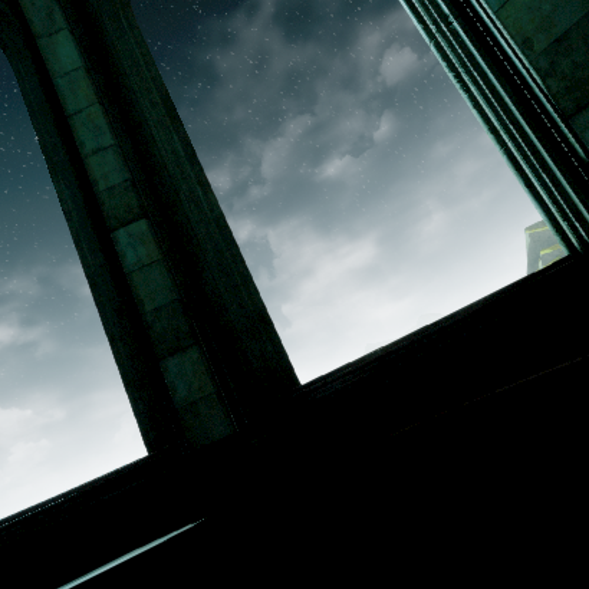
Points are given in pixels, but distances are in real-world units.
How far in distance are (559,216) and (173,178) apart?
3.09 metres

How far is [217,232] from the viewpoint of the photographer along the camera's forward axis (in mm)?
4115

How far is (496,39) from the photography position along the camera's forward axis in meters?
2.93

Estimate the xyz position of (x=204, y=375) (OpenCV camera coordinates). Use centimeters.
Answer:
(-71, 63, 350)

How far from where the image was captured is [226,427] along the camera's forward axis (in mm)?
3403

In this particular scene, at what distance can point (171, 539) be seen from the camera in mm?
2539

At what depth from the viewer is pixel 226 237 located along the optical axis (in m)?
4.13

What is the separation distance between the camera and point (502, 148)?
10.7 ft

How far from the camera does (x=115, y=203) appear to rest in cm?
389

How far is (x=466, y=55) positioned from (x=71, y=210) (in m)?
3.53

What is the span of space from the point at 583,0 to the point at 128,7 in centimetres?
428

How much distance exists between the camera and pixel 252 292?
4.00 metres

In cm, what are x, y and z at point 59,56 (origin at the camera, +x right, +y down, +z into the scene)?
(-223, -224, 424)

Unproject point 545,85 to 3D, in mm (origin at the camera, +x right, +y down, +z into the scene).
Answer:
(1378, -1161, 2652)

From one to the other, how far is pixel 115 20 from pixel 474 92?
3703 millimetres

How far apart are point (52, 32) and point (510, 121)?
4.13 meters

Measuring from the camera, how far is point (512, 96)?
3.09 m
